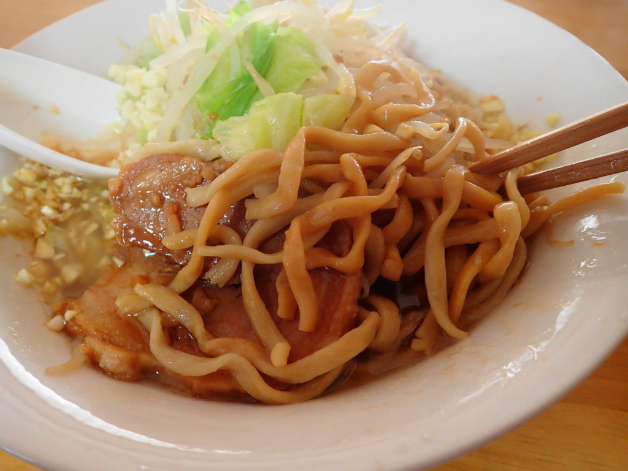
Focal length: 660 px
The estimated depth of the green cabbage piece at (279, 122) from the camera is 0.23 metres.
